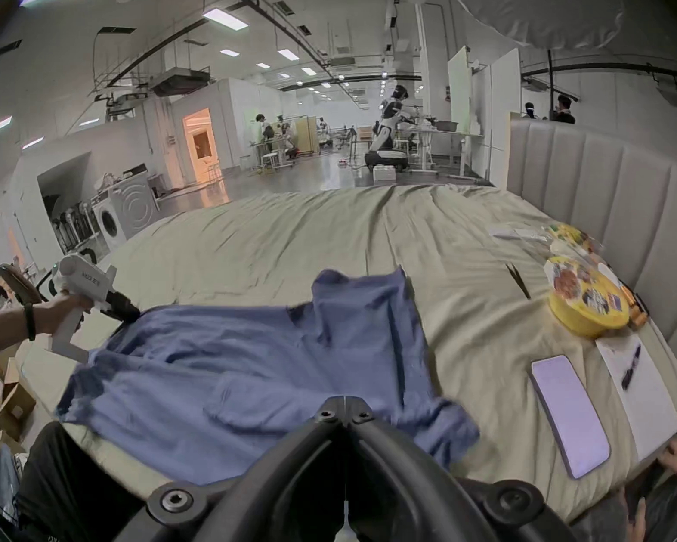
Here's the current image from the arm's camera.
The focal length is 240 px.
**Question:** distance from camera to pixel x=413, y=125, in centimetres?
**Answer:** 372.7

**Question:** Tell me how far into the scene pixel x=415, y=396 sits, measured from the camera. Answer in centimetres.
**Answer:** 23.4

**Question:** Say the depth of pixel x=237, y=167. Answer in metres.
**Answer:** 6.341

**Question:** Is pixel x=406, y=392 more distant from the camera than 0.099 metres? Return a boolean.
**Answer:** True

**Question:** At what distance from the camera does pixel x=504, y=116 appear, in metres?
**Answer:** 2.049

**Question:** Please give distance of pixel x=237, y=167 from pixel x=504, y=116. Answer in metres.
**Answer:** 6.534

